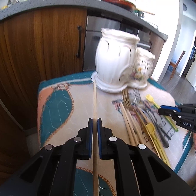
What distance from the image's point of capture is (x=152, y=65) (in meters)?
0.211

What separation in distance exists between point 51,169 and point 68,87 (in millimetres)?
205

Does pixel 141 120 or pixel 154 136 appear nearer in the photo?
pixel 154 136

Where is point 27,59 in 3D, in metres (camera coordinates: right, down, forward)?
(-0.273, -0.154, 0.261)

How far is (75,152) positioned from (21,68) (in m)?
0.389

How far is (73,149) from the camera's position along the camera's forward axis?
0.195ft

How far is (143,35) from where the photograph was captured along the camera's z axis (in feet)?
1.721

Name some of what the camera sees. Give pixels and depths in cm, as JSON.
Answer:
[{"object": "pale wooden chopstick", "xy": [94, 102], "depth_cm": 15.0}]

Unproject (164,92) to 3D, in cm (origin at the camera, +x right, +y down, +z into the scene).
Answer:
(26.3, -2.4, 29.9)

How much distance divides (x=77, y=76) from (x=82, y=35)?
216mm

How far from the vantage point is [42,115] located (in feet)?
0.539

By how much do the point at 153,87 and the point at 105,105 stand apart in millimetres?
217

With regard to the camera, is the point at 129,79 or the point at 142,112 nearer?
the point at 142,112

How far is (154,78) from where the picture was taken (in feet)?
3.564

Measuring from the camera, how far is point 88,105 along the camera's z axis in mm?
203

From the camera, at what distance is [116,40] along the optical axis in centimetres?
14.7

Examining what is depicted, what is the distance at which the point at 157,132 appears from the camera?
174 millimetres

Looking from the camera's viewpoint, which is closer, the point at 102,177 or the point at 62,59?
the point at 102,177
